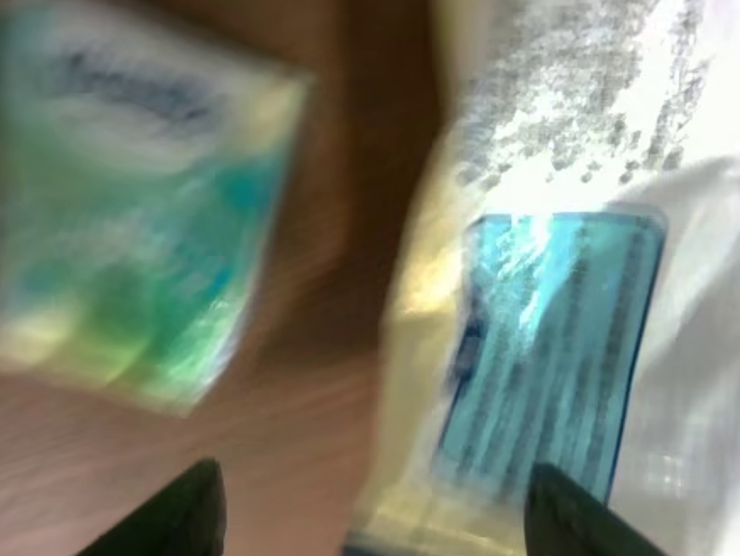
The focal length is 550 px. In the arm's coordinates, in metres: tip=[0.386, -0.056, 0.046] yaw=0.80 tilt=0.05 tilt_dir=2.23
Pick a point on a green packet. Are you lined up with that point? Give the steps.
Green packet: pixel (138, 119)
Going straight down, the gripper lands at: (372, 338)
Error right in the image ≈ -0.043 m
Error up in the image ≈ 0.059 m
Image right, in the arm's axes = (cos(yaw), sin(yaw)) = (cos(0.80), sin(0.80)) = (0.697, 0.717)
Image up, in the arm's axes = (-sin(yaw), cos(yaw)) = (-0.717, 0.697)
Move = error right * image right + error up * image up = -0.043 * (0.697, 0.717) + 0.059 * (-0.717, 0.697) = (-0.072, 0.010) m
New position = tip + move = (0.386, -0.056) + (-0.072, 0.010) = (0.314, -0.046) m
Length of the move = sqrt((-0.072)^2 + 0.010^2) = 0.073 m
Lined up (within 0.02 m)? 0.073 >= 0.02, so no
